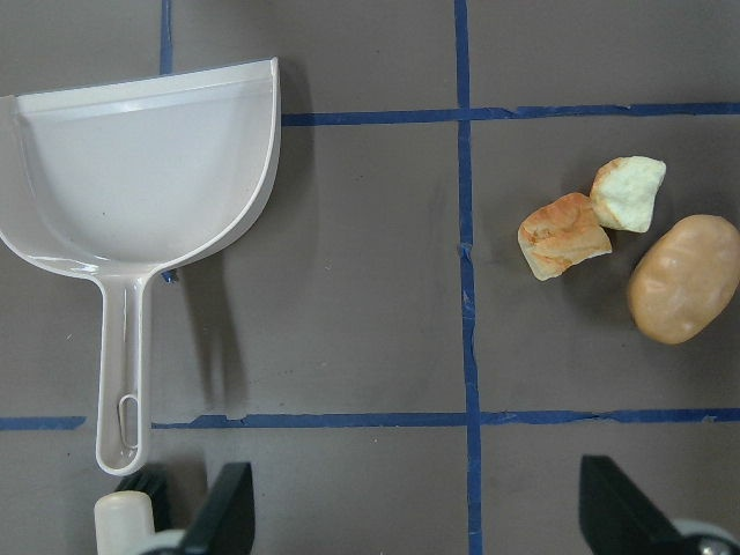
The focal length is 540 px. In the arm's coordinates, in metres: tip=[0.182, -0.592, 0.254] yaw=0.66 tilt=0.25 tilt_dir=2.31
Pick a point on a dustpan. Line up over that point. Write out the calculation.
Dustpan: pixel (132, 179)
Going straight down, the gripper lands at: (399, 401)
Gap right in the picture ≈ -0.207 m
Gap up in the picture ≈ 0.177 m
Picture right, in the arm's axes = (cos(yaw), sin(yaw)) = (cos(0.66), sin(0.66)) = (0.790, 0.613)
Picture up, in the arm's axes = (-sin(yaw), cos(yaw)) = (-0.613, 0.790)
Move = gap right × picture right + gap up × picture up = -0.207 × (0.790, 0.613) + 0.177 × (-0.613, 0.790) = (-0.272, 0.013) m
New position = tip + move = (0.182, -0.592) + (-0.272, 0.013) = (-0.090, -0.579) m
Distance to move = √((-0.272)² + 0.013²) = 0.272 m
Lined up before moving (within 0.02 m)? 0.272 ≥ 0.02, so no
